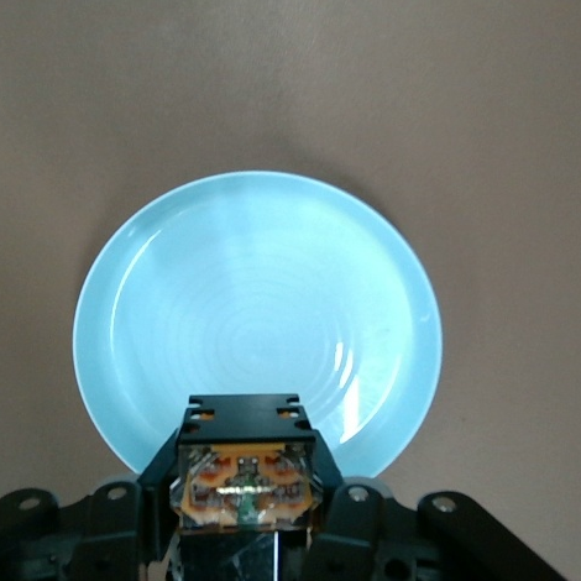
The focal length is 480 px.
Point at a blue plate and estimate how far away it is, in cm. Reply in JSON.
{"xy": [252, 281], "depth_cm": 24.9}
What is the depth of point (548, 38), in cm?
22.6
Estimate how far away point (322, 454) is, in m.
0.14
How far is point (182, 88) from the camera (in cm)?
22.9
